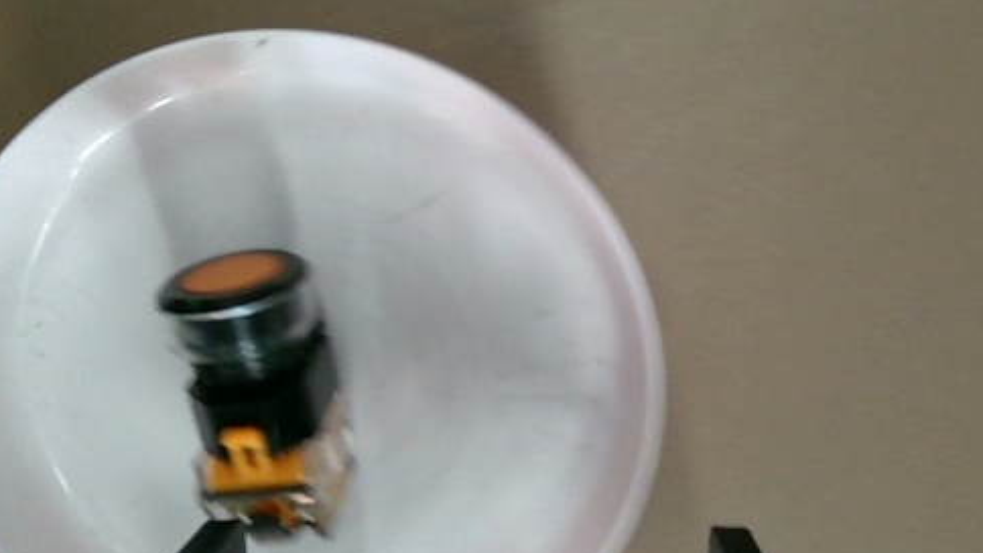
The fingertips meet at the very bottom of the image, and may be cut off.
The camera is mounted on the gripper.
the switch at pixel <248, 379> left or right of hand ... left
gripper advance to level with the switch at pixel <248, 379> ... 23 mm
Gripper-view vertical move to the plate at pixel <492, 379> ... up
